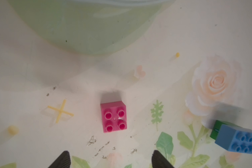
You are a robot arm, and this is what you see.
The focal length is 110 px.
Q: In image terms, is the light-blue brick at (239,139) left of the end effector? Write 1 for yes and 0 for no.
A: 0
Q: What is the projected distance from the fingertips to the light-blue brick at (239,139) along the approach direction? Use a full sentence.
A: The approach-axis offset between the TCP and the light-blue brick at (239,139) is 5.3cm.
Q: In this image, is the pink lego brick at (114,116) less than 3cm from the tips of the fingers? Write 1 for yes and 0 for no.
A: 0
